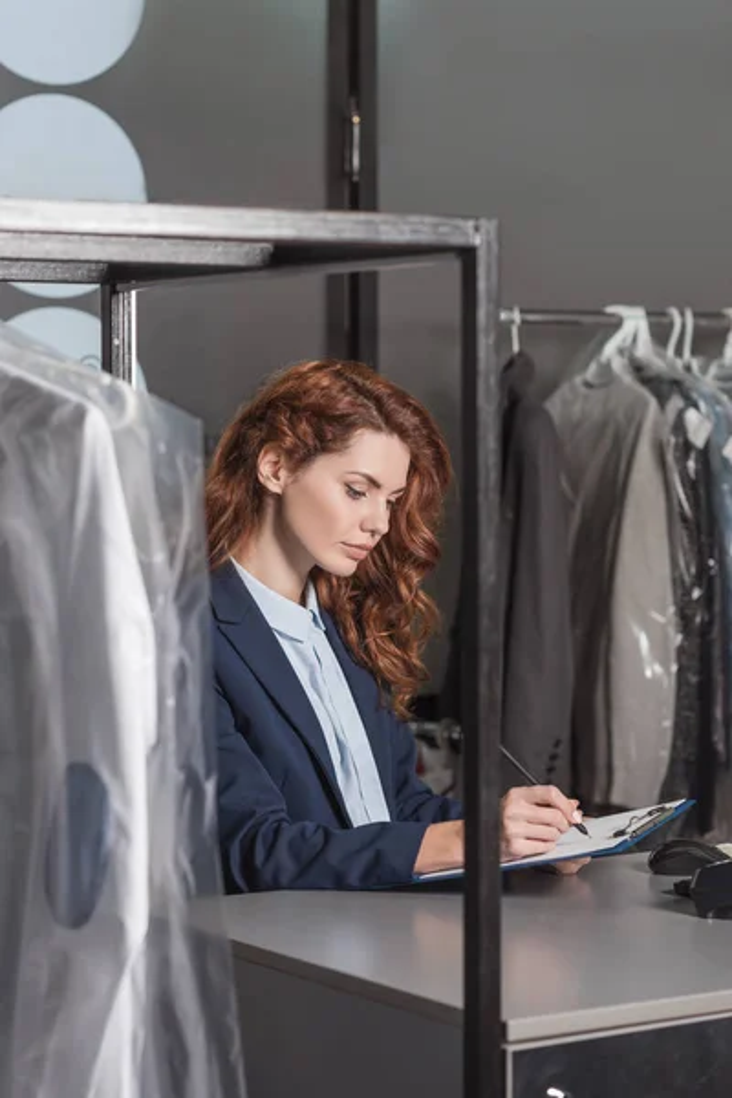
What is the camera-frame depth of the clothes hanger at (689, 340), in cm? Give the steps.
Edge pixels: (686, 307), (691, 371)
Actual size parallel to the image plane ≈ 12.9 cm
Apparent size = √((691 − 686)² + (371 − 307)²) = 64 px
Focal length ≈ 1960 px
Depth = focal length × actual size / apparent size = 1960 × 12.9 / 64 = 395.1 cm
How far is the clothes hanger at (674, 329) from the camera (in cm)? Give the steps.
Edge pixels: (674, 306), (673, 357)
Actual size parallel to the image plane ≈ 10.4 cm
Apparent size = √((674 − 673)² + (357 − 306)²) = 51 px
Depth = focal length × actual size / apparent size = 1960 × 10.4 / 51 = 399.7 cm
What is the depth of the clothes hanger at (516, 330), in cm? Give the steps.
Edge pixels: (517, 306), (514, 354)
Actual size parallel to the image plane ≈ 9.4 cm
Apparent size = √((517 − 514)² + (354 − 306)²) = 48 px
Depth = focal length × actual size / apparent size = 1960 × 9.4 / 48 = 383.8 cm
